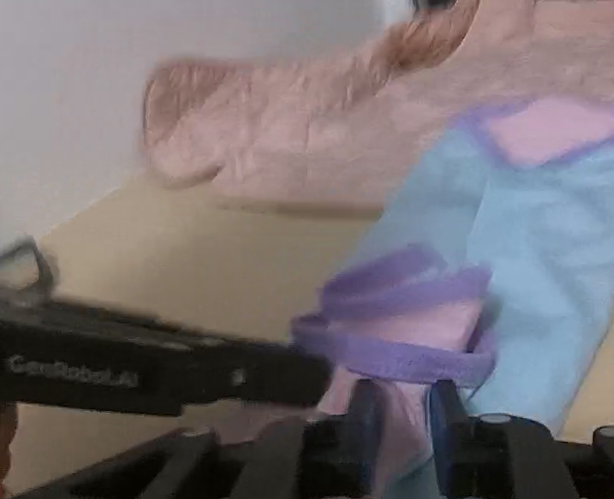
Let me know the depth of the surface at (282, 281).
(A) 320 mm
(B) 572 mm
A
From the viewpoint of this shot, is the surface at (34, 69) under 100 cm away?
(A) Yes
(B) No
A
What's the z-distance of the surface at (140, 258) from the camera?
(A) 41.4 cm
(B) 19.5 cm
A
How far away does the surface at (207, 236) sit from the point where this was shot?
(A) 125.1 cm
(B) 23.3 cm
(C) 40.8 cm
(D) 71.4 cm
C
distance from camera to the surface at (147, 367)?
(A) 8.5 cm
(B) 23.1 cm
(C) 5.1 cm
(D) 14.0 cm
D
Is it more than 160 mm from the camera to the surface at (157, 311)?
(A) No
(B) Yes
B
